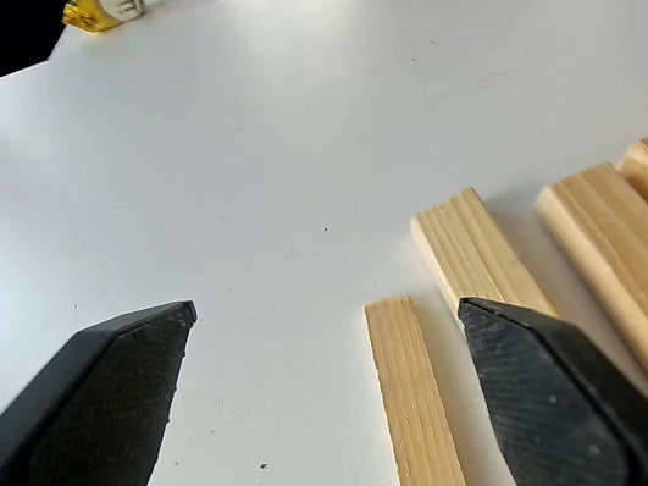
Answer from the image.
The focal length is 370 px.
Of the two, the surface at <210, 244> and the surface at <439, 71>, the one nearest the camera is the surface at <210, 244>.
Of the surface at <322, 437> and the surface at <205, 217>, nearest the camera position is the surface at <322, 437>.
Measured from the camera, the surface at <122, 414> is 6.3 cm away.
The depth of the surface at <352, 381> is 16.7 cm.
